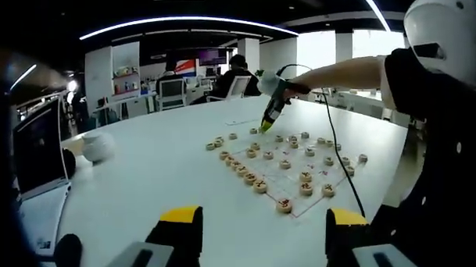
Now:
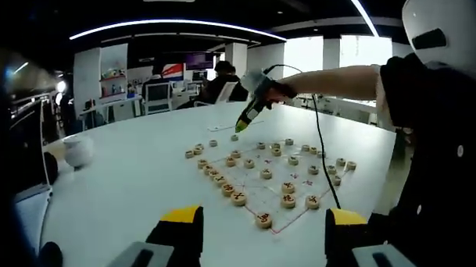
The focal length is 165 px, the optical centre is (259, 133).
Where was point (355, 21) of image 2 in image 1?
[366, 15]
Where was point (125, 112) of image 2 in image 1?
[139, 109]
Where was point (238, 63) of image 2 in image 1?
[250, 58]
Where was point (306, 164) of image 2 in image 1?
[322, 155]
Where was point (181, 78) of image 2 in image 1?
[194, 74]
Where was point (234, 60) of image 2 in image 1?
[247, 55]
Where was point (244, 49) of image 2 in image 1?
[256, 44]
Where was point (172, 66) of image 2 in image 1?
[185, 62]
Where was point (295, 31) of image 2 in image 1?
[306, 26]
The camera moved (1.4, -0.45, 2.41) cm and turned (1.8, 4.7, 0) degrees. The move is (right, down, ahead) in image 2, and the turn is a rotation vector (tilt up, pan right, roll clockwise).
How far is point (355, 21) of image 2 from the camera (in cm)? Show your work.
In image 1: (366, 15)
Lens distortion: too large to triangulate
Estimated depth ≈ 273.3 cm
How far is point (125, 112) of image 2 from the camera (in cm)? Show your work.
In image 1: (139, 109)
Lens distortion: too large to triangulate
Estimated depth ≈ 228.9 cm
